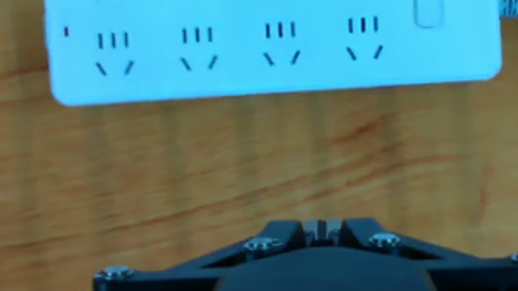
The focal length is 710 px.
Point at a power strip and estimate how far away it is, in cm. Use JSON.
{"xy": [344, 14], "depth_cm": 35.3}
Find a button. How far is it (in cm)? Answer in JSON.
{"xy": [427, 14], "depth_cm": 35.3}
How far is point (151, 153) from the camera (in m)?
0.38
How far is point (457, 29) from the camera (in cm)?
35.4
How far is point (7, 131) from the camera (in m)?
0.38
